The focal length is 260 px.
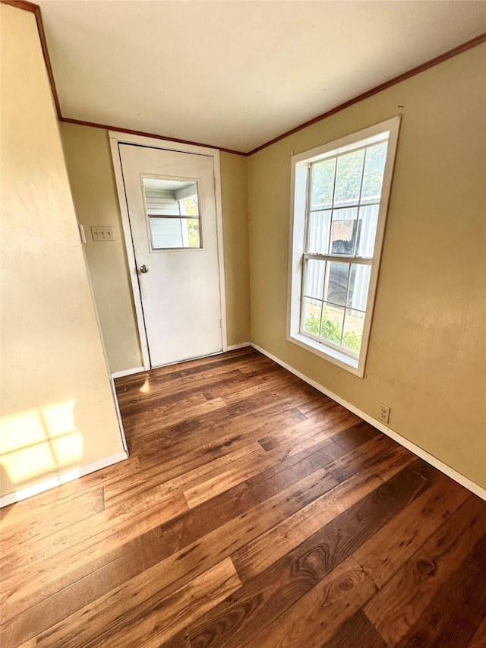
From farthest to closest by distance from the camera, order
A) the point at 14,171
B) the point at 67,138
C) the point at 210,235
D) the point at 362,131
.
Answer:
the point at 210,235
the point at 67,138
the point at 362,131
the point at 14,171

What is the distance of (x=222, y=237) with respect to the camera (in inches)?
112

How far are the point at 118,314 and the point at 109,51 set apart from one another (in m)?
1.84

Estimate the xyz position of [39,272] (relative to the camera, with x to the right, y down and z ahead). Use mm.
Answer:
(-972, -247, 1240)

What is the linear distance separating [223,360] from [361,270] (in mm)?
1766

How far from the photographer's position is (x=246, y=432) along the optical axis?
1890 millimetres

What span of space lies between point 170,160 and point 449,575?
3273mm

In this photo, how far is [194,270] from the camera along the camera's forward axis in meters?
2.79

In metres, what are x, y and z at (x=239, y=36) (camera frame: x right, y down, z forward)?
(-0.02, -1.31, 1.18)

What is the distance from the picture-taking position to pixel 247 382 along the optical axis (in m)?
2.54

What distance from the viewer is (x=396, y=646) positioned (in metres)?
0.90

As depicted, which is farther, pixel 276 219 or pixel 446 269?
pixel 276 219

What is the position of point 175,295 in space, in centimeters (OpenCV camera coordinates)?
(-71, -31, 275)

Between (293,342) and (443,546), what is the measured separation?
1.69 meters

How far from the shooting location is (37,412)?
1.38 meters

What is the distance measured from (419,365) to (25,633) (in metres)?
2.16

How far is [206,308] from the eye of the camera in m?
2.98

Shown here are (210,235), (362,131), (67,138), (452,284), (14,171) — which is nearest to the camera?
(14,171)

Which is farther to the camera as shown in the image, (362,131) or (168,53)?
(362,131)

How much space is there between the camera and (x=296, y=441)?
5.90 feet

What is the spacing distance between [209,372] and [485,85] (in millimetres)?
2651

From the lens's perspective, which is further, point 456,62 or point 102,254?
point 102,254

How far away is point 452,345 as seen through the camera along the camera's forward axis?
1.42 meters
